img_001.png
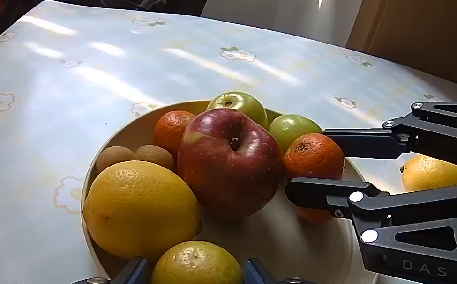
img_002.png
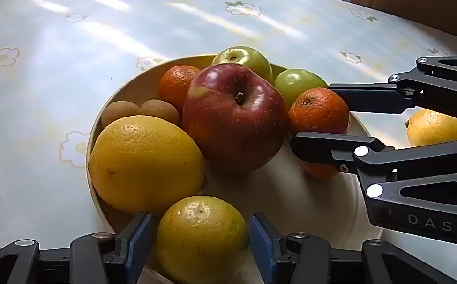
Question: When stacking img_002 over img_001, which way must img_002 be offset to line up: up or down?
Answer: down

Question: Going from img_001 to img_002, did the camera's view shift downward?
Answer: yes

